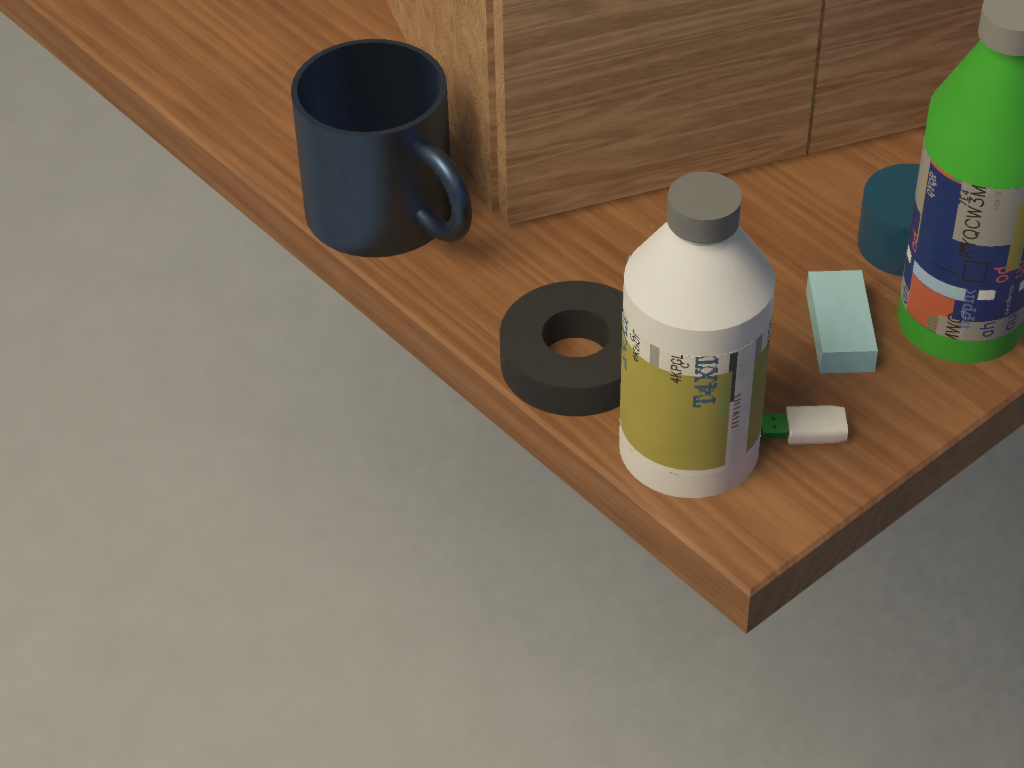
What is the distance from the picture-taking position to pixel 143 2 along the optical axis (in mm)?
1228

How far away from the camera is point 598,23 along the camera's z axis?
3.330 feet

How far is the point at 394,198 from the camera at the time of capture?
1.05 meters

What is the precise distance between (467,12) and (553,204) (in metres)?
0.11

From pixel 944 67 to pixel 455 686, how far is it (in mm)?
982

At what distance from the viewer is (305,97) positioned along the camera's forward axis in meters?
1.06

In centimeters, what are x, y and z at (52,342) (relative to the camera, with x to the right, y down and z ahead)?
(-48.4, -4.4, 226.2)

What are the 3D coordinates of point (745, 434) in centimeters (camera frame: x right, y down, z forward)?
(10.3, 2.2, 94.4)

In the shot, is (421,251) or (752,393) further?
(421,251)

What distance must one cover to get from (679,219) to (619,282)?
19.1 cm

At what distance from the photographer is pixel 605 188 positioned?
109.1 cm

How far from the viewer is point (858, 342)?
3.308ft

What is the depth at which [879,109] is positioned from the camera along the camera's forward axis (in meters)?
1.12

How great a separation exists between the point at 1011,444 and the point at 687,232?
134.2cm

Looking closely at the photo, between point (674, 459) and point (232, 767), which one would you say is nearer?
point (674, 459)

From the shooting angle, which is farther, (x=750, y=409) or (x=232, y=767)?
(x=232, y=767)

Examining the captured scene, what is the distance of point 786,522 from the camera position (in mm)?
951

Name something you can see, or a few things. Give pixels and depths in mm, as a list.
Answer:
- block (841, 322): 1018 mm
- mug (377, 169): 1034 mm
